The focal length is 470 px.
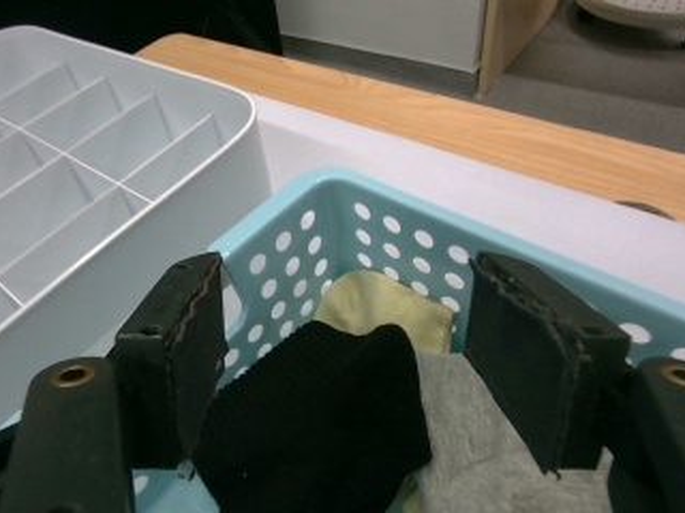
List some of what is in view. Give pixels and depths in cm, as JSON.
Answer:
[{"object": "yellow cloth", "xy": [390, 306], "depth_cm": 20.8}, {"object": "light blue basket", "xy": [358, 229], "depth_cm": 21.0}, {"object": "black sock", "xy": [315, 417], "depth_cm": 16.0}, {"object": "grey cloth", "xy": [465, 426], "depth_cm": 17.1}]

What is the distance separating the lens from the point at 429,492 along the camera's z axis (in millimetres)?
151

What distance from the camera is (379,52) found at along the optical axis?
60.00 inches

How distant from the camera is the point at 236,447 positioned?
15.8 cm

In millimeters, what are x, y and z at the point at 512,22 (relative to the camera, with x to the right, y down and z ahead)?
(494, -685, 1392)

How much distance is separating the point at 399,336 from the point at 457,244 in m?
0.044

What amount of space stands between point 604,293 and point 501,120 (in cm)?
26.0

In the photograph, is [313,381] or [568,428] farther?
[313,381]

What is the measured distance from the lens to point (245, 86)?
0.459 m

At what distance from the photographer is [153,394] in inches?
2.65

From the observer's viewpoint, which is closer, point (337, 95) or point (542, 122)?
point (542, 122)

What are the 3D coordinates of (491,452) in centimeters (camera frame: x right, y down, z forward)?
(5.2, 6.9, 16.8)

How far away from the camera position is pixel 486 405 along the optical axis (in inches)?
6.82

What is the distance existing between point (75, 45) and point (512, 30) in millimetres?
1385

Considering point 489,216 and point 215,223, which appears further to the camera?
point 489,216

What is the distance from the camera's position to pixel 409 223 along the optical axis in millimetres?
185

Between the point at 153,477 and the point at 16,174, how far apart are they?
0.253 metres

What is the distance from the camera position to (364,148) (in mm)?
341
